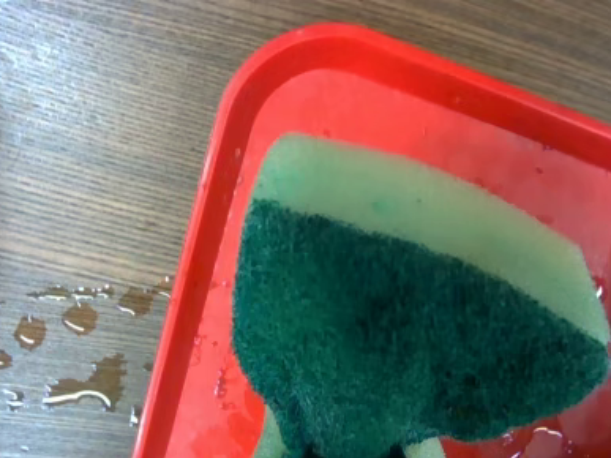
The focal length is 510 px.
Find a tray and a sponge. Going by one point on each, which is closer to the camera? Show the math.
Tray: pixel (335, 81), depth ≈ 21.1 cm
Sponge: pixel (420, 322), depth ≈ 7.8 cm
Depths: 7.8 < 21.1
Closer: sponge
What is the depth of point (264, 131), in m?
0.211
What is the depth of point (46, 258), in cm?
21.4
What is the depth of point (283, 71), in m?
0.201
